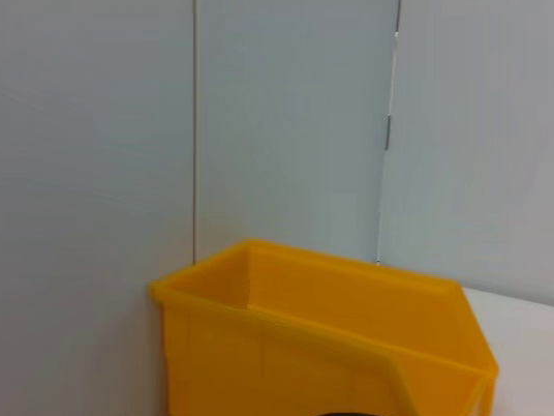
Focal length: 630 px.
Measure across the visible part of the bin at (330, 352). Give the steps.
Real size ≈ 23.6 cm
Edge pixels: (162, 342), (487, 342)
Apparent size = 487 - 162 = 325 px
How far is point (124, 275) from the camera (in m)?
0.436
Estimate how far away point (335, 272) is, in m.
0.512
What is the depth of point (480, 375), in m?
0.456
